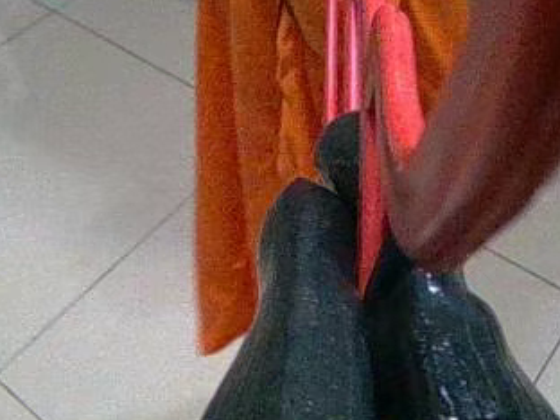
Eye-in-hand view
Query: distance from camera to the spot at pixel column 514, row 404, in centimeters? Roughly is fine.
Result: Approximately 6 cm
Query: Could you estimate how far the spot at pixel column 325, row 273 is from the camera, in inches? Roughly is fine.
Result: Approximately 3 in
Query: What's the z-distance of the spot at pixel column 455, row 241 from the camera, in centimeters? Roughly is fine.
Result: Approximately 6 cm
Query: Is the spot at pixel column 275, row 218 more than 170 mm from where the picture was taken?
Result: No
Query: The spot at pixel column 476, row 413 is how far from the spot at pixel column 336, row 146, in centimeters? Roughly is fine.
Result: Approximately 4 cm
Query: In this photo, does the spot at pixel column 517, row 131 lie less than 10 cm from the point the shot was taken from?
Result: Yes
